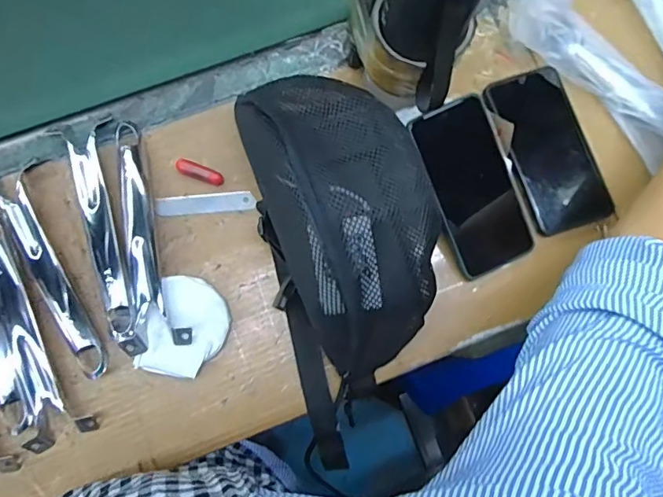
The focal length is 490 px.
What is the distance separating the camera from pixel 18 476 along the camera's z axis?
0.43 meters

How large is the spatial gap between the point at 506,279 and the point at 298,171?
24.0 centimetres

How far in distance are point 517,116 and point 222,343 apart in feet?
1.21

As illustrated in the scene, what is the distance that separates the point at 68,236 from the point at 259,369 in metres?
0.23

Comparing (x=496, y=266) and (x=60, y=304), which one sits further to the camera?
(x=496, y=266)

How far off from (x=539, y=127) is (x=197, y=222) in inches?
14.07

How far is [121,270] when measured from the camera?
1.427 ft

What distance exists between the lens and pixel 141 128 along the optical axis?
0.48 meters

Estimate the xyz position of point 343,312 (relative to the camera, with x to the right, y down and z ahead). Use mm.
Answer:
(9, 52, 401)

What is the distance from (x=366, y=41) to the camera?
0.43 metres

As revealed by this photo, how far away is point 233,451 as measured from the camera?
0.50m

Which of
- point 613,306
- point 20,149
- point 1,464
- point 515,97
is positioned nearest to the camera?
point 613,306

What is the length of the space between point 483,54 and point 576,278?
28.6 cm

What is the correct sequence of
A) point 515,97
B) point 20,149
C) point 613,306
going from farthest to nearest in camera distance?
point 515,97 → point 20,149 → point 613,306

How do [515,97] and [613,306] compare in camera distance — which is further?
[515,97]

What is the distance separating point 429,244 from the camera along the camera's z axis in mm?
447

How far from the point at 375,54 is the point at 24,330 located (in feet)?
1.31

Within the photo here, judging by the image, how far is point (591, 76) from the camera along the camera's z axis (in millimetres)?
506

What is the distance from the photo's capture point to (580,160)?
0.51 metres

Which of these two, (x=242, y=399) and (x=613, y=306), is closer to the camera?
(x=613, y=306)

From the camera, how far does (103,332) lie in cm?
44.4

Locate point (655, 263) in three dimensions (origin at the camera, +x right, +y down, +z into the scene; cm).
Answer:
(20.6, 0.9, 32.6)

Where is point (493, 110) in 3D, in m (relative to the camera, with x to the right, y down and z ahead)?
(0.164, -0.141, 0.511)
